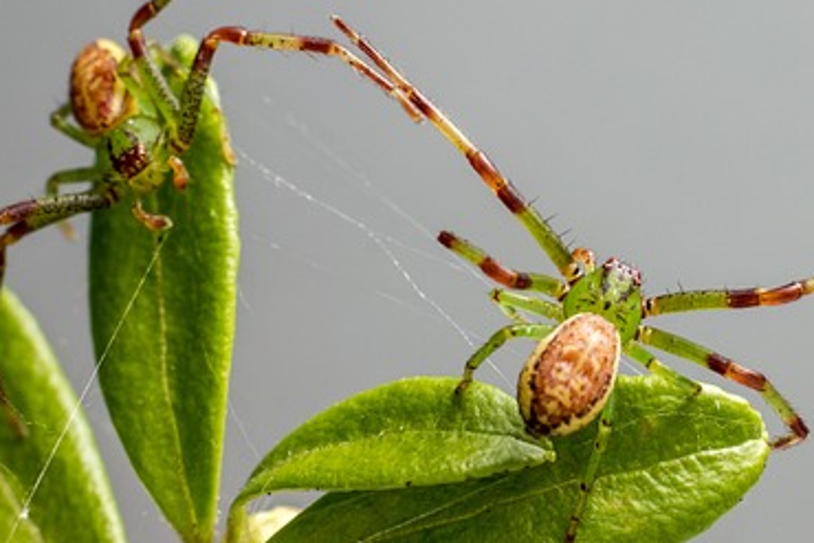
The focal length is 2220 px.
distance the spider located at (603, 308) and the green leaf located at (515, 519)
0.011 m.
How far does the camera sit from the spider located at (603, 308)?
0.049 m.
